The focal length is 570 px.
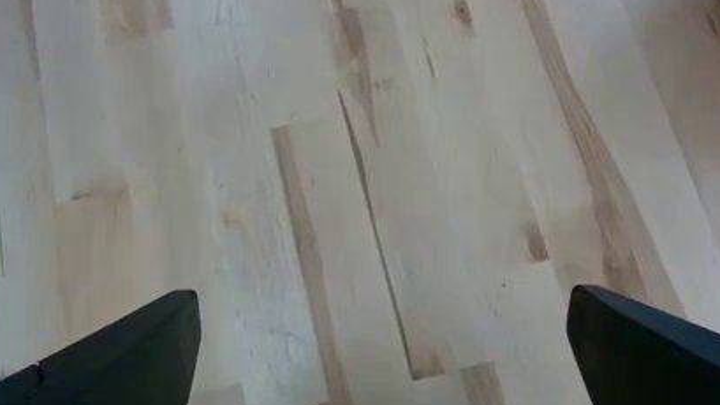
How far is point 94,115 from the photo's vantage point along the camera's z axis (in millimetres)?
339

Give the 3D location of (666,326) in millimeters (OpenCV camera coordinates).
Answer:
(45, 18, 85)

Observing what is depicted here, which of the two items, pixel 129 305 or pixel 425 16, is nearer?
pixel 129 305

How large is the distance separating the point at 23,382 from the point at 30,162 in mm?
310

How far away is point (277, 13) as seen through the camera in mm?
352

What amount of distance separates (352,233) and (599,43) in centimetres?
18.2

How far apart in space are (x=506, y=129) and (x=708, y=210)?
0.381 ft

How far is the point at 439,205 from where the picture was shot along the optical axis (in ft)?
1.05

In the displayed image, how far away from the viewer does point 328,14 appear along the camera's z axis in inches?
13.81

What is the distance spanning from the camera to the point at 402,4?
1.151 feet

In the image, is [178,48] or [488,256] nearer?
[488,256]

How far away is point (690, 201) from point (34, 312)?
36.6 centimetres

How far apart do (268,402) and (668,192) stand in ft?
0.80

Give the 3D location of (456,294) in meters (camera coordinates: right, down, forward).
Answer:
(0.051, 0.049, 0.306)

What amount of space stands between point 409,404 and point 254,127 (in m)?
0.18

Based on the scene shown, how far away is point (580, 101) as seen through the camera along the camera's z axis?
0.33m

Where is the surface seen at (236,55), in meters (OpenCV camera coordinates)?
(-0.074, -0.088, 0.346)

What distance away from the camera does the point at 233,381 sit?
298 mm

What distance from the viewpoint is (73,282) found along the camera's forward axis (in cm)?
31.5

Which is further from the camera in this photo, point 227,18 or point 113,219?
point 227,18

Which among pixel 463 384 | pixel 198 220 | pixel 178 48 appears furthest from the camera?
pixel 178 48

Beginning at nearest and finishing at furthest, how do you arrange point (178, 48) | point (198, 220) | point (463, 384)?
point (463, 384) → point (198, 220) → point (178, 48)

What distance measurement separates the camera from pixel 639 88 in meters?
0.33
